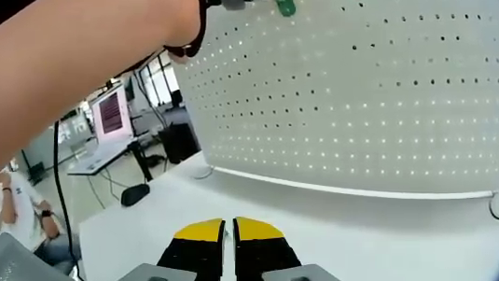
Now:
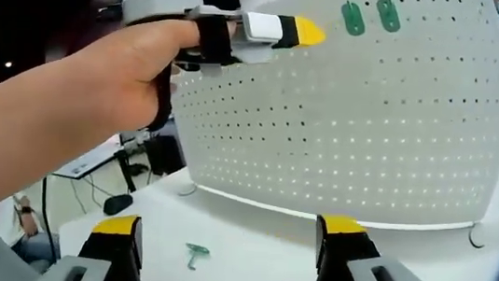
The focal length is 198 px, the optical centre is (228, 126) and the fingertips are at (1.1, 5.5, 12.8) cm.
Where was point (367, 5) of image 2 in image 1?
out of view
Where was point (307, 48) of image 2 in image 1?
[308, 13]
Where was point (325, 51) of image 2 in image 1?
[327, 15]
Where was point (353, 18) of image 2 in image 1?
out of view
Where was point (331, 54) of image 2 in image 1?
[333, 18]
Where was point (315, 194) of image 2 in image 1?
[332, 165]
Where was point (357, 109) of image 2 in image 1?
[366, 72]
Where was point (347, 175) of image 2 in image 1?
[363, 142]
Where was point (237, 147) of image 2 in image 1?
[249, 124]
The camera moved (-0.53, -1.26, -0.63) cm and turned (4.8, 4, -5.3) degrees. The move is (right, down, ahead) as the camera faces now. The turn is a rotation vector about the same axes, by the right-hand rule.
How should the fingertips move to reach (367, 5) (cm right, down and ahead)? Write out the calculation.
Match in image 1: out of view, so can't triangulate
Depth by eye: about 16.6 cm
Right of the camera: about 17.5 cm
Down from the camera: about -15.3 cm
Offset = (right, down, depth) - fingertips = (17.5, -15.3, 16.6) - (1.1, 5.5, 12.8) = (16.4, -20.8, 3.8) cm
Between the fingers? no
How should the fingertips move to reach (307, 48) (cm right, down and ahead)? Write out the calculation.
Match in image 1: (308, 13)
Lens distortion: too large to triangulate
Depth by eye: about 24.4 cm
Right of the camera: about 10.9 cm
Down from the camera: about -10.9 cm
Offset = (right, down, depth) - fingertips = (10.9, -10.9, 24.4) - (1.1, 5.5, 12.8) = (9.8, -16.4, 11.6) cm
Between the fingers? no
